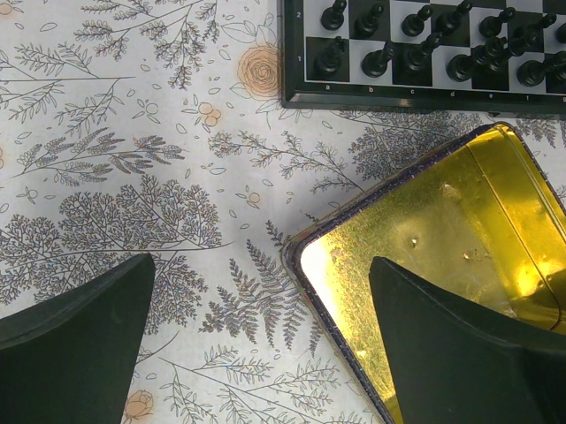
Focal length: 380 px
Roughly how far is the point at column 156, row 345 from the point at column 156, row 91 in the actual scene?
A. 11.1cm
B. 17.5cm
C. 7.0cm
B. 17.5cm
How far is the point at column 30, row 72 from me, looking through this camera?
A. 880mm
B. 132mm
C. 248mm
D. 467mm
C. 248mm
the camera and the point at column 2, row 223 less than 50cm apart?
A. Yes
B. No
A. Yes
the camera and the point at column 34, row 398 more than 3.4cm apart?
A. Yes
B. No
A. Yes
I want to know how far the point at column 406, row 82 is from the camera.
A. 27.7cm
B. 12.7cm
A. 27.7cm
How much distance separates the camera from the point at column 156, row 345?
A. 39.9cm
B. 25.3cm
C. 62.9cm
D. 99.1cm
B. 25.3cm
